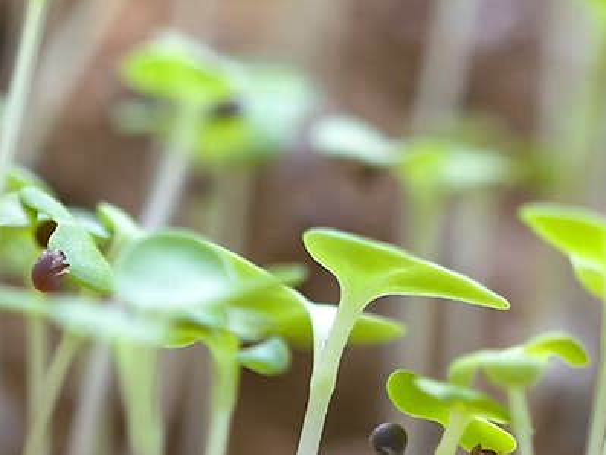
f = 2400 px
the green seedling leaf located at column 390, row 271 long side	0.4 in
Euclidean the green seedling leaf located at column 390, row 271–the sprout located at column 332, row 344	0.2 in
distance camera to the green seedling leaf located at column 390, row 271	4.8 in
